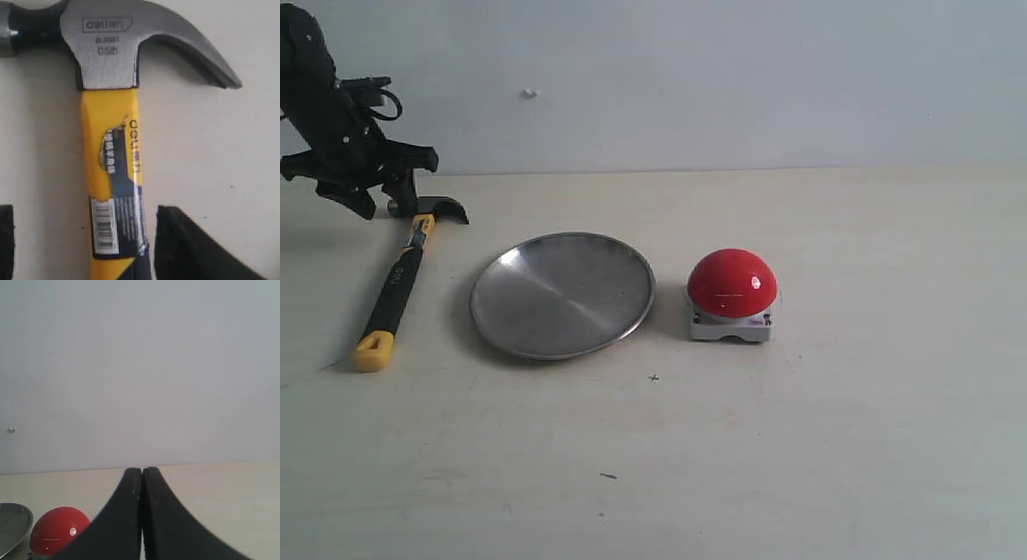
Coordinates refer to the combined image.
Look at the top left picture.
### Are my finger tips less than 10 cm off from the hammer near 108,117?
Yep.

